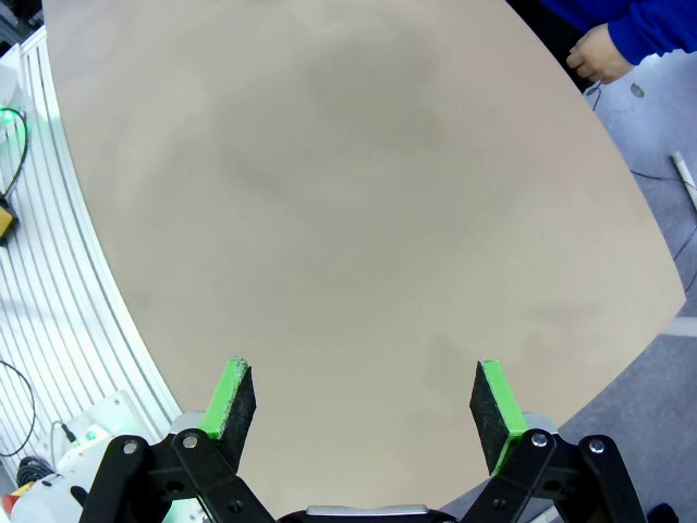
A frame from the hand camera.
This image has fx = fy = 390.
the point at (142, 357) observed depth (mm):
522
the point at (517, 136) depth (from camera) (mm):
404
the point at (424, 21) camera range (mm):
415
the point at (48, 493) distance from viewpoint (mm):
298
